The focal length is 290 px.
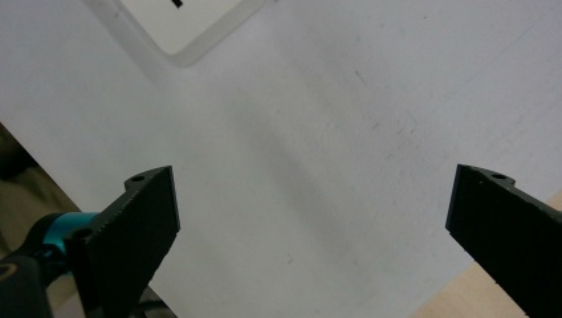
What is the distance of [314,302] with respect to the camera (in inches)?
9.12

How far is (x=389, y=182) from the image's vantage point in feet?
0.759

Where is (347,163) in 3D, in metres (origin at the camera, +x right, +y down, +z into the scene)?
(0.054, 0.004, 0.230)

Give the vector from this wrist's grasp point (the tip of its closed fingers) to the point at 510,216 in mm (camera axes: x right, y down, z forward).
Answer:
(50, 8, -39)

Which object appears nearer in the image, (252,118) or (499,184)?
(499,184)

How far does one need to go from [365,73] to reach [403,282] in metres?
0.173

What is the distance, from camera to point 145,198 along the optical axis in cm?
8.0

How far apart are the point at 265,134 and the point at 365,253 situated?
125mm

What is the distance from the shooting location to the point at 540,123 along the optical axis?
0.235 meters

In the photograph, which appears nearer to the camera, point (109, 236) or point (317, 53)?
point (109, 236)

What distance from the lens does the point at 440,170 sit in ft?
0.763

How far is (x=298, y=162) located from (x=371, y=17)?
0.128 meters

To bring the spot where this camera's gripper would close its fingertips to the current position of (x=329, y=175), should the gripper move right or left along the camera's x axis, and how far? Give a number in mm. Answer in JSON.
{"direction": "right", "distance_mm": 30}

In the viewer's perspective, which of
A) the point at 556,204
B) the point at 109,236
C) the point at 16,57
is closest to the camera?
the point at 109,236

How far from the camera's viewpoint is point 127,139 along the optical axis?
0.222m

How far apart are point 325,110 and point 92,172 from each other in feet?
0.617

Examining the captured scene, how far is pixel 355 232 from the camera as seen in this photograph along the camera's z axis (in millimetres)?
231

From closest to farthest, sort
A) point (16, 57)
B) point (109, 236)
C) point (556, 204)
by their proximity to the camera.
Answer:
point (109, 236) → point (16, 57) → point (556, 204)

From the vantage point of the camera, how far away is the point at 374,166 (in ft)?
0.756

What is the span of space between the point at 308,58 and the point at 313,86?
0.073 ft

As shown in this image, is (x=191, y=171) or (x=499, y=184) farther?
(x=191, y=171)

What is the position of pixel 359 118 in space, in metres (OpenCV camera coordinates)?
(0.063, -0.032, 0.229)

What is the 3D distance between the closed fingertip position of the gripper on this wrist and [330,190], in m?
0.123

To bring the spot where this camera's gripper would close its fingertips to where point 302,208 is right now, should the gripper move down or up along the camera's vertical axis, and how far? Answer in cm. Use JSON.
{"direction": "down", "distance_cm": 3.3}

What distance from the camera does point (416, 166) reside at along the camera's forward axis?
0.232m

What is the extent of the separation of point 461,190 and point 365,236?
149 mm

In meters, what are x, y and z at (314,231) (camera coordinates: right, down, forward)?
(0.027, 0.058, 0.230)
